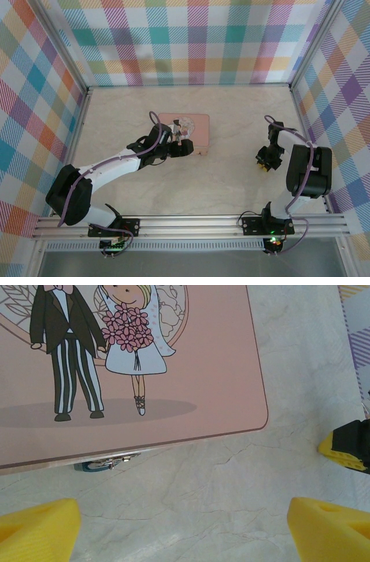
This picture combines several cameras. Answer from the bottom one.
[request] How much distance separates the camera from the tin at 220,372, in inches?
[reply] I'd say 6.1 in.
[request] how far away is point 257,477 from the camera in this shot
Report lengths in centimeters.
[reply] 29.0 cm, roughly.
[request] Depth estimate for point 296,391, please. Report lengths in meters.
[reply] Close to 0.368 m.
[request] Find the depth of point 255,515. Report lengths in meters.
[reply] Maybe 0.278 m.
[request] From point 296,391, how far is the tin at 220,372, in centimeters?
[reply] Looks like 26.7 cm.
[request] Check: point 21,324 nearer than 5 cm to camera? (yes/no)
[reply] no
